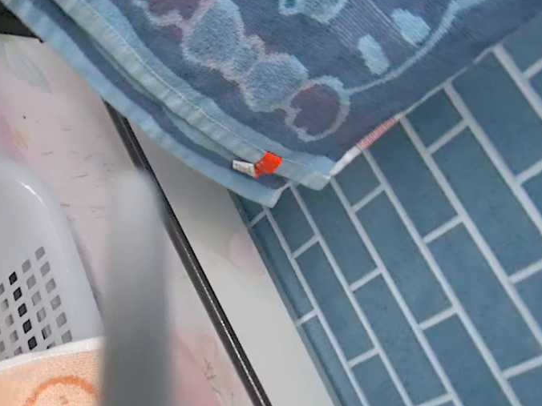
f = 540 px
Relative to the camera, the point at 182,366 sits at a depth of 44.7 cm.
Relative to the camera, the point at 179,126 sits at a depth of 39.6 cm.
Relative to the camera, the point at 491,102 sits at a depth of 53.9 cm.
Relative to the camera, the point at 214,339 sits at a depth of 49.4 cm.
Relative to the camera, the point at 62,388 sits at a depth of 18.7 cm.
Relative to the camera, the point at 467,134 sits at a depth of 54.8 cm.
